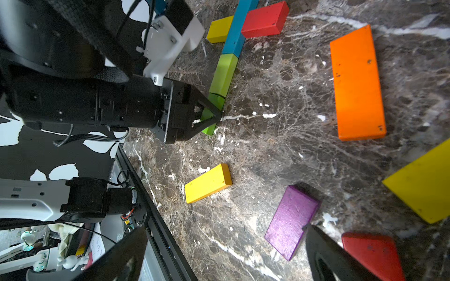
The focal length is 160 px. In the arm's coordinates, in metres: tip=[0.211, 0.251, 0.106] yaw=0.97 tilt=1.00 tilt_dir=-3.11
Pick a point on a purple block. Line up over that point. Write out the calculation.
Purple block: pixel (290, 221)
Where the gripper would land: (281, 219)
Gap right in the picture ≈ 0.010 m
Gap up in the picture ≈ 0.000 m
Picture right, in the arm's axes = (cos(yaw), sin(yaw)) = (cos(0.97), sin(0.97)) = (0.565, 0.825)
Picture up, in the arm's axes = (-sin(yaw), cos(yaw)) = (-0.825, 0.565)
Move = gap right * picture right + gap up * picture up = 0.010 * (0.565, 0.825) + 0.000 * (-0.825, 0.565) = (0.006, 0.008) m
Goal = tip + move = (0.211, 0.251) + (0.006, 0.008) = (0.217, 0.259) m
Length of the move = sqrt(0.006^2 + 0.008^2) = 0.010 m
Lined up before moving (within 0.02 m)? 0.010 < 0.02, so yes
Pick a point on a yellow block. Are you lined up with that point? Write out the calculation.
Yellow block: pixel (220, 29)
Where the gripper would land: (281, 219)
Gap right in the picture ≈ -0.076 m
Gap up in the picture ≈ 0.277 m
Picture right, in the arm's axes = (cos(yaw), sin(yaw)) = (cos(0.97), sin(0.97)) = (0.565, 0.825)
Picture up, in the arm's axes = (-sin(yaw), cos(yaw)) = (-0.825, 0.565)
Move = gap right * picture right + gap up * picture up = -0.076 * (0.565, 0.825) + 0.277 * (-0.825, 0.565) = (-0.271, 0.094) m
Goal = tip + move = (0.211, 0.251) + (-0.271, 0.094) = (-0.060, 0.345) m
Length of the move = sqrt((-0.271)^2 + 0.094^2) = 0.287 m
Lined up (within 0.02 m)? 0.287 >= 0.02, so no
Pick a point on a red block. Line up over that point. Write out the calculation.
Red block: pixel (264, 19)
Where the gripper would land: (281, 219)
Gap right in the picture ≈ 0.004 m
Gap up in the picture ≈ 0.229 m
Picture right, in the arm's axes = (cos(yaw), sin(yaw)) = (cos(0.97), sin(0.97)) = (0.565, 0.825)
Picture up, in the arm's axes = (-sin(yaw), cos(yaw)) = (-0.825, 0.565)
Move = gap right * picture right + gap up * picture up = 0.004 * (0.565, 0.825) + 0.229 * (-0.825, 0.565) = (-0.187, 0.133) m
Goal = tip + move = (0.211, 0.251) + (-0.187, 0.133) = (0.024, 0.384) m
Length of the move = sqrt((-0.187)^2 + 0.133^2) = 0.229 m
Lined up before moving (within 0.02 m)? 0.229 >= 0.02, so no
